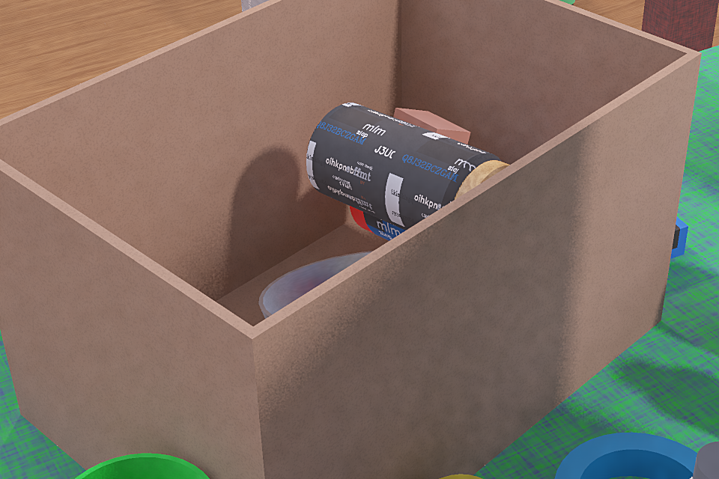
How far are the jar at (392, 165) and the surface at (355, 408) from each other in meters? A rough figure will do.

0.19 m.

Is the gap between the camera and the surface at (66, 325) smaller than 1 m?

Yes.

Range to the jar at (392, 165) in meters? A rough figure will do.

0.82 m.

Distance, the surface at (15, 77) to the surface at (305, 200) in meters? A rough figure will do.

1.73 m.

